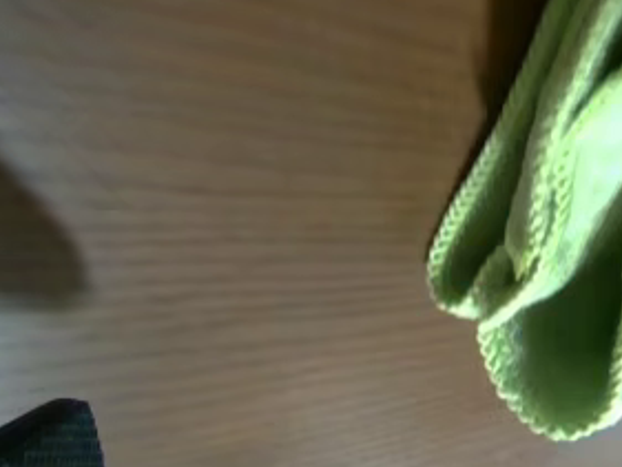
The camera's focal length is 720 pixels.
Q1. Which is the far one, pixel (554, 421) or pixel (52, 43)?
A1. Pixel (554, 421).

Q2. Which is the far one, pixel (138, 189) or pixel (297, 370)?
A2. Pixel (297, 370).

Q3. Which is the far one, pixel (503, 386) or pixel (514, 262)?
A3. Pixel (503, 386).

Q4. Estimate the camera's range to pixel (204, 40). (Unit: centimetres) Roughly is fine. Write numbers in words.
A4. Nine centimetres.

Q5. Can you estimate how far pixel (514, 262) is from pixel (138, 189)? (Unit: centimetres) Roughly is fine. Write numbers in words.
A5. Six centimetres.

